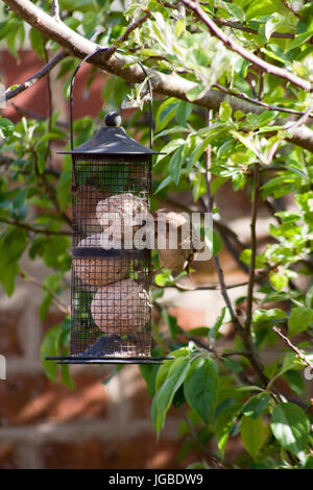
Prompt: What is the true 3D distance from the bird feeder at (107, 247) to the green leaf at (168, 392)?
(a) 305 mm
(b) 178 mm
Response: (b) 178 mm

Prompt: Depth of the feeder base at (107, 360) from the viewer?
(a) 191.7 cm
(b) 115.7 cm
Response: (b) 115.7 cm

